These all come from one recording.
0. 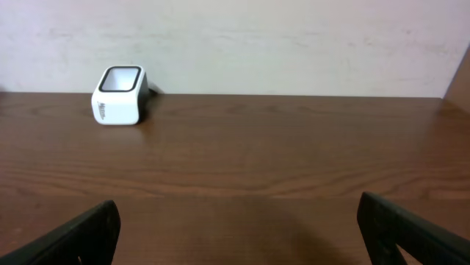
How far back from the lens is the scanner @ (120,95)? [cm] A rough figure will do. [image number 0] Approximately 45 centimeters
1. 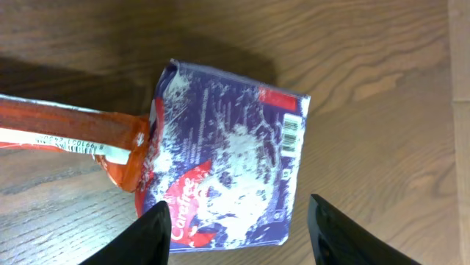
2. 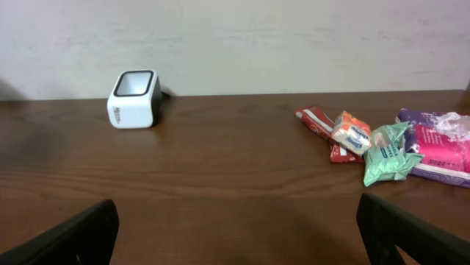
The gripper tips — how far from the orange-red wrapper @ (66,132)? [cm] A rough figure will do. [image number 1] Approximately 11 centimeters
